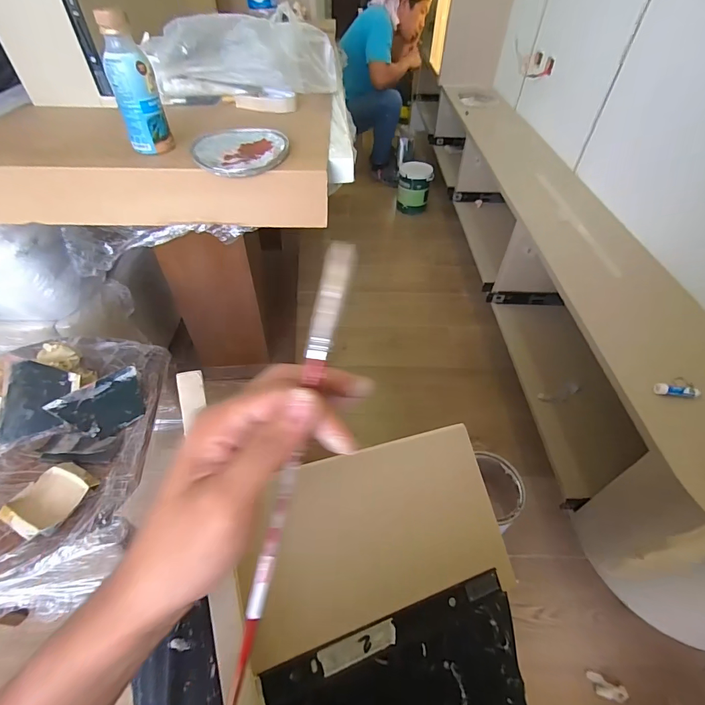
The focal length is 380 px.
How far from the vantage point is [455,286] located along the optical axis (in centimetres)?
168.8

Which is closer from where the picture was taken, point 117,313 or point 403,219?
point 117,313

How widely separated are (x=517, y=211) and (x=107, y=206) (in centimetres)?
98.9

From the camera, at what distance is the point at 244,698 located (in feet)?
0.931

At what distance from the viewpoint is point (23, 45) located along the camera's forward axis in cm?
68.7

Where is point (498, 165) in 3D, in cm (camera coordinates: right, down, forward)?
(49.5, -63.4, 128.7)

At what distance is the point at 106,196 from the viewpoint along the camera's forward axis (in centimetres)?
60.5

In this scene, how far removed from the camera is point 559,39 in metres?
1.370

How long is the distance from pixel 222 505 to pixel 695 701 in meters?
1.132

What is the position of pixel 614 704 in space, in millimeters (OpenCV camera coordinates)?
(521, 699, 752)

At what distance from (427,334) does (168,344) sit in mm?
951

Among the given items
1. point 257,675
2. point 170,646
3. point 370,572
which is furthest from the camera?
point 170,646

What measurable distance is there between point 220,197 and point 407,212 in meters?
1.622

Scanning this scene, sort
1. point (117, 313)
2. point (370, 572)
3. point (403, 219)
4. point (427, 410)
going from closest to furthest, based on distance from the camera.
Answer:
point (370, 572), point (117, 313), point (427, 410), point (403, 219)

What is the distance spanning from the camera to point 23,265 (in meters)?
0.782

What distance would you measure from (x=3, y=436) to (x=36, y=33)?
0.700m

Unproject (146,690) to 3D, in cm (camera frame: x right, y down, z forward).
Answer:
(-24.6, 40.4, 45.3)

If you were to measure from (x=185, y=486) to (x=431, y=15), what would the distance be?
2770mm

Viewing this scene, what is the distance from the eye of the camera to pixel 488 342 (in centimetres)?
140.0

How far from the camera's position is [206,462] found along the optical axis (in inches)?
7.32

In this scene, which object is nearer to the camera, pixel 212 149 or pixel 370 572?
pixel 370 572

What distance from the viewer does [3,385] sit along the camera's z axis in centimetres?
61.1
